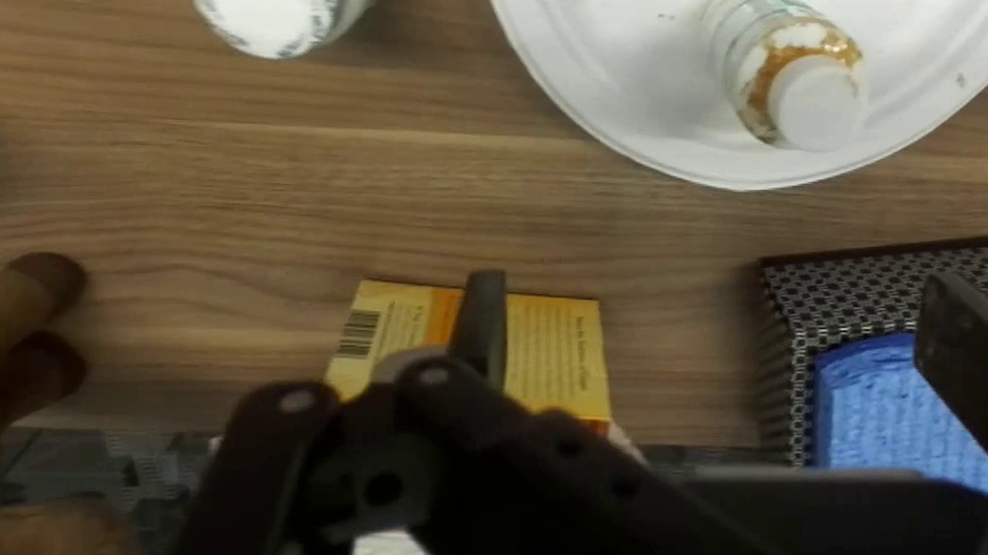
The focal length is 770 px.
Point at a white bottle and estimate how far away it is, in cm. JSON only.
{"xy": [783, 55], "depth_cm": 23.1}
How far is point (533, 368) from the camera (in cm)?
31.8
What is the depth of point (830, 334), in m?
0.304
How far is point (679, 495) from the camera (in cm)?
8.4
